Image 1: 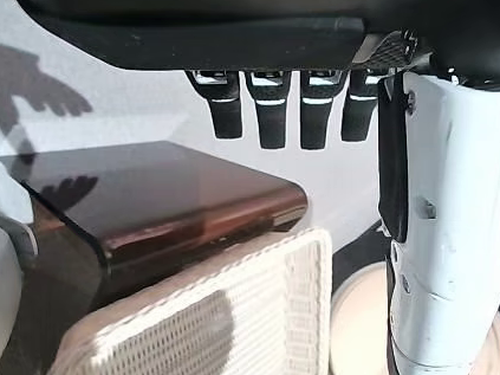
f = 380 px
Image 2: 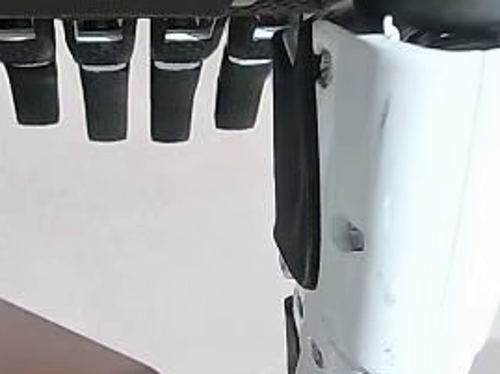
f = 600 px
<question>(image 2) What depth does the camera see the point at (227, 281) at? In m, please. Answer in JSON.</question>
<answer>{"result_m": 1.077}</answer>
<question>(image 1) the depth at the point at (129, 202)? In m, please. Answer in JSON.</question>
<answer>{"result_m": 0.430}</answer>
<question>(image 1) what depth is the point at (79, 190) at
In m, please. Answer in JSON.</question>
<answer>{"result_m": 0.459}</answer>
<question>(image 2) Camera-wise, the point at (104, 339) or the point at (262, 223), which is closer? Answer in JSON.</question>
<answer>{"result": "point at (104, 339)"}</answer>
